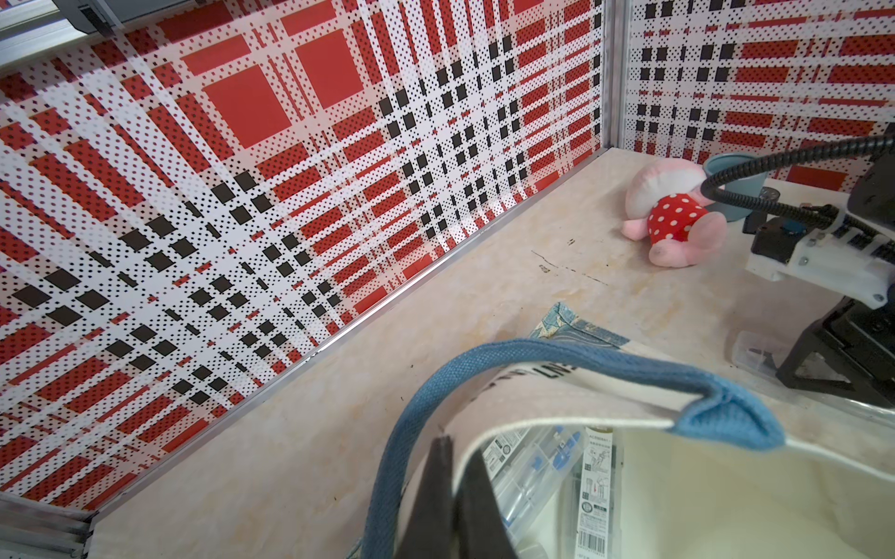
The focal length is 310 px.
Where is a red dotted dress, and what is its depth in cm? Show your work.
Position in the image: (676, 212)
Endpoints: (653, 207), (688, 233)
Apparent size = sqrt((688 - 653)**2 + (233 - 207)**2) = 44 px
Actual size ~ 6.0 cm
Depth = focal length * actual size / apparent size = 310 * 6.0 / 44 = 42.3 cm
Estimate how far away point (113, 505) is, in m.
0.47
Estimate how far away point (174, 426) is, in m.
0.52
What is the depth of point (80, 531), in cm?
46.5
